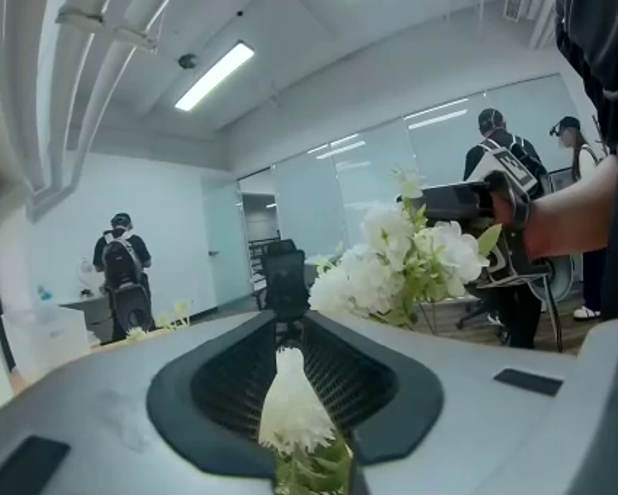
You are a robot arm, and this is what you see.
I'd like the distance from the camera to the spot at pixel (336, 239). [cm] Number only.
315.7
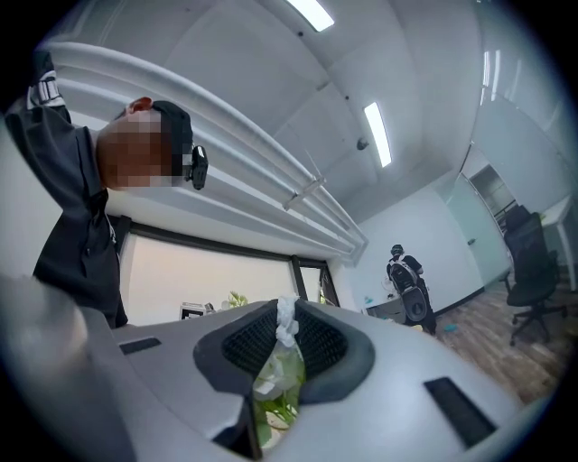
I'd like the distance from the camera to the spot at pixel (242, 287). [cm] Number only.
110.8
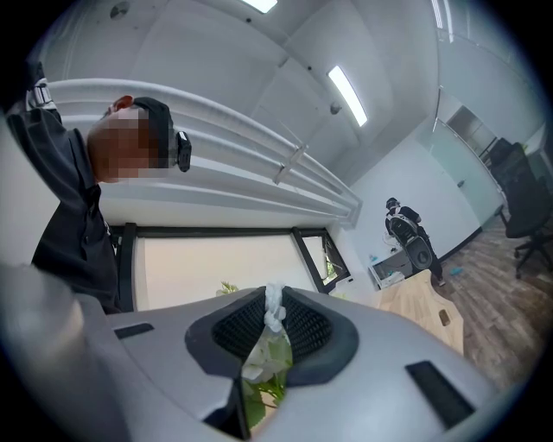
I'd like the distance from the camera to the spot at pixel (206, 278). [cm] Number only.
85.1
